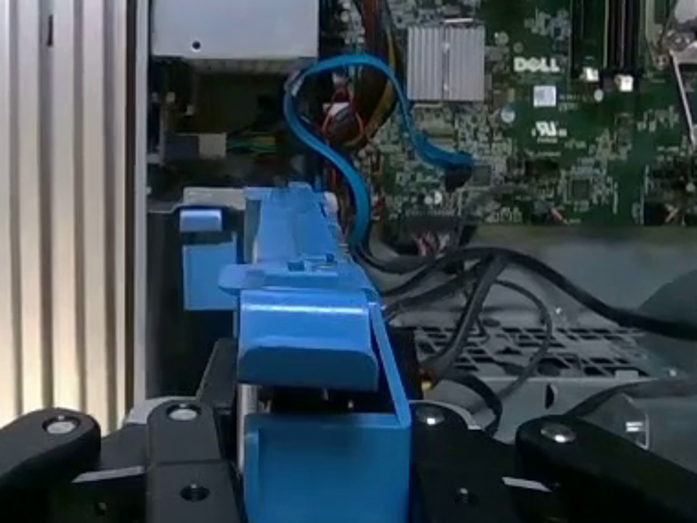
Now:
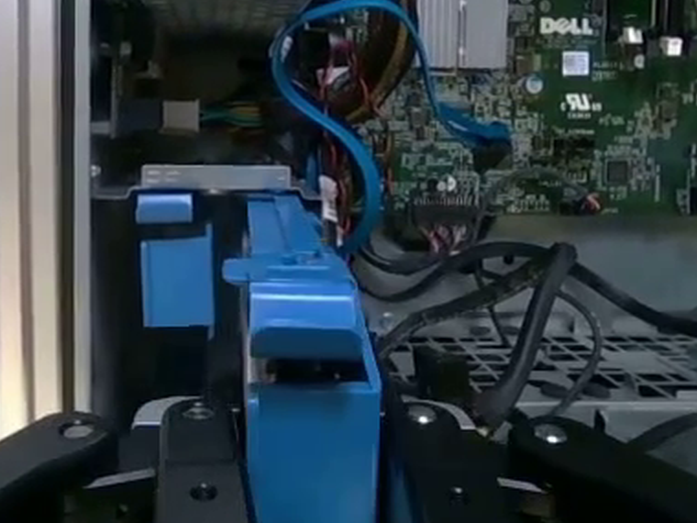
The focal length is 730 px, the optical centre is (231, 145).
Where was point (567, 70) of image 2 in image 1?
[537, 102]
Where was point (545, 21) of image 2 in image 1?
[518, 60]
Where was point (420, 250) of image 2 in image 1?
[411, 253]
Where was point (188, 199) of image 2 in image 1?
[218, 213]
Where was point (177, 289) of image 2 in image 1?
[209, 281]
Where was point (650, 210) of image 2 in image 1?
[609, 221]
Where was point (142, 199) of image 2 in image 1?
[183, 213]
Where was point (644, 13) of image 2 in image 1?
[599, 56]
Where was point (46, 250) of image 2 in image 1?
[97, 250]
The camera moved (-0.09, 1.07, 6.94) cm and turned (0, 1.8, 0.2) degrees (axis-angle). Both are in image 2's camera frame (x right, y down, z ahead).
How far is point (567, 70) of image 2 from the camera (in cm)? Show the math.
Same point in image 1: (537, 102)
Lens distortion: small
With the camera's turn undone = (537, 102) rotated by (0, -1.8, -0.2) degrees = (510, 102)
Parallax in x = 510 - 567 = -57 px
Pixels from centre = 510 - 231 = 279 px
Depth = (focal length * move right - pixels from centre * move ahead) / parallax = (730 * (-0.09) - 279 * 6.94) / (-57) = (-65.7 - 1936.26) / (-57) = -2001.96 / (-57) = 35.1 cm
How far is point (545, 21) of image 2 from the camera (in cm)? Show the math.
Same point in image 1: (518, 60)
Lens distortion: small
With the camera's turn undone = (518, 60) rotated by (0, -1.8, -0.2) degrees = (492, 60)
Parallax in x = 492 - 545 = -53 px
Pixels from centre = 492 - 231 = 261 px
Depth = (focal length * move right - pixels from centre * move ahead) / parallax = (730 * (-0.09) - 261 * 6.94) / (-53) = (-65.7 - 1811.34) / (-53) = -1877.04 / (-53) = 35.4 cm
